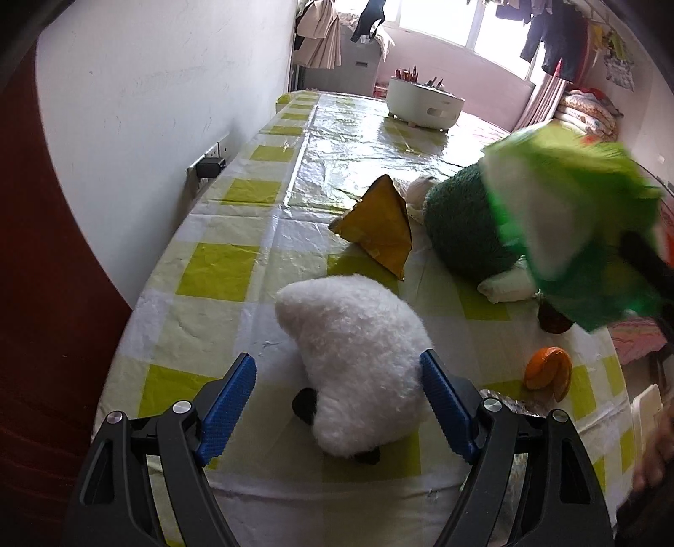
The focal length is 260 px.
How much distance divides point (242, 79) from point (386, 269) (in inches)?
33.04

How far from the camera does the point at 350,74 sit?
149.6 centimetres

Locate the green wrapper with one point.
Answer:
(581,227)

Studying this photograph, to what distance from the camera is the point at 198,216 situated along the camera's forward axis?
0.221 metres

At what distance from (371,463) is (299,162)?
338mm

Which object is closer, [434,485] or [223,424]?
[223,424]

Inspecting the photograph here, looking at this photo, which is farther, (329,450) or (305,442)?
(305,442)

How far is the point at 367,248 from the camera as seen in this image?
0.708ft

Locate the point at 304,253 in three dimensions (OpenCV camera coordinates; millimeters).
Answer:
(-26, -26, 210)

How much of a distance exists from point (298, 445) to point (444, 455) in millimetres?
88

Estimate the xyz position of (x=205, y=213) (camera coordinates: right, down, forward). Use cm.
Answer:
(-12.9, -7.1, 22.5)

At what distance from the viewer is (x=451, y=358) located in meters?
0.168

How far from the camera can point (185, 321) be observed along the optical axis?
6.05 inches

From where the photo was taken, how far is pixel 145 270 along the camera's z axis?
40.4 cm

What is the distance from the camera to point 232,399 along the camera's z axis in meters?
0.086

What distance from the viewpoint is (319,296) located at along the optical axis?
12.9 centimetres

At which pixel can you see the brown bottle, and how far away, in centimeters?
[553,317], 18.7 centimeters

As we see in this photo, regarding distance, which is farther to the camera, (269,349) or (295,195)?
(295,195)

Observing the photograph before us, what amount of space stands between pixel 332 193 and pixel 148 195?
0.368 metres
